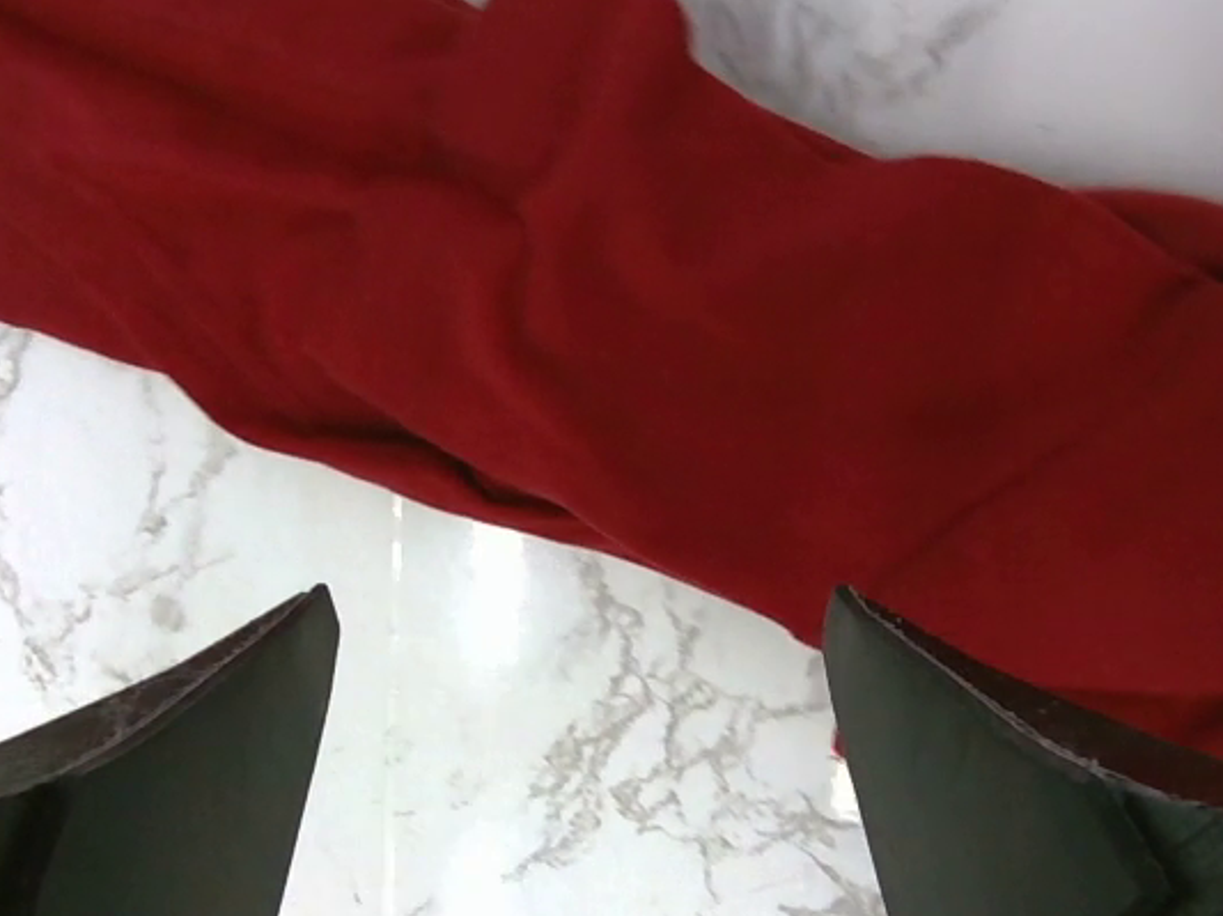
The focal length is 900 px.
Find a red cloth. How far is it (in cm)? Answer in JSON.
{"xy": [487, 260], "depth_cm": 19.6}
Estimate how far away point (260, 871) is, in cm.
11.6
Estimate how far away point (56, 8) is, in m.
0.220
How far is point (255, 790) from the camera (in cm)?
11.4
